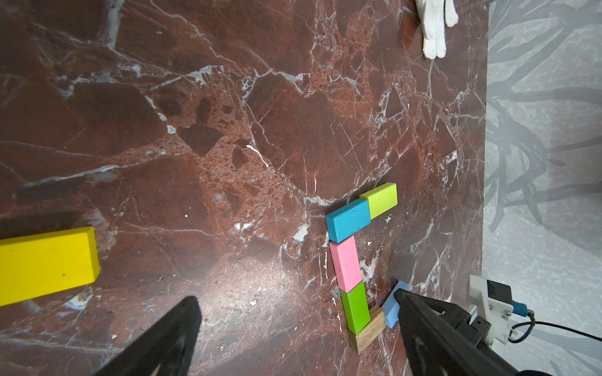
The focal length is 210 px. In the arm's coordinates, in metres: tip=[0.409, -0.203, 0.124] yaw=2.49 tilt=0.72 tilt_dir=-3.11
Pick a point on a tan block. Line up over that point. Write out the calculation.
Tan block: at (366, 332)
Spot straight below the gripper: (229, 243)
Offset right in the image ≈ 0.176 m
Offset up in the image ≈ -0.138 m
Image right, in the arm's axes = (cos(yaw), sin(yaw)) = (cos(2.49), sin(2.49)) = (-0.795, 0.606)
Image up, in the arm's axes = (-sin(yaw), cos(yaw)) = (-0.606, -0.795)
Move = offset right · image right + offset up · image up = 0.176 · (-0.795, 0.606) + (-0.138) · (-0.606, -0.795) = (-0.056, 0.216) m
New position = tip + move = (0.409, -0.203) + (-0.056, 0.216) = (0.353, 0.013) m
Length of the move = √((-0.056)² + 0.216²) = 0.223 m
Already lined up (within 0.02 m)? 0.223 ≥ 0.02, so no
